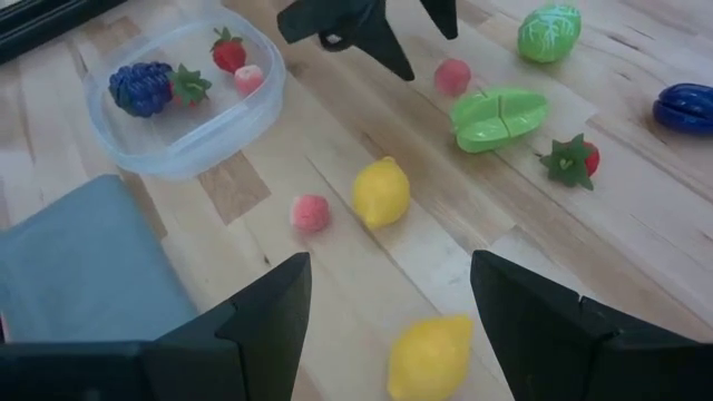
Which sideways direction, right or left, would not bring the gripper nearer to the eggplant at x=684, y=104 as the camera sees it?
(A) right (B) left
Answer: B
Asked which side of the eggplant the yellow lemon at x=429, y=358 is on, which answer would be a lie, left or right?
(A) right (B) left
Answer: A
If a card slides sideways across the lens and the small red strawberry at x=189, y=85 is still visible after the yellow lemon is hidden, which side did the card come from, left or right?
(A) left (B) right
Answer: B
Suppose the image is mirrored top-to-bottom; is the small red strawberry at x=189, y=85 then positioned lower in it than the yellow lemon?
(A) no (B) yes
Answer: B
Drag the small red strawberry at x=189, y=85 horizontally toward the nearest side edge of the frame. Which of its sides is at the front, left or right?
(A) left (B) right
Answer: A
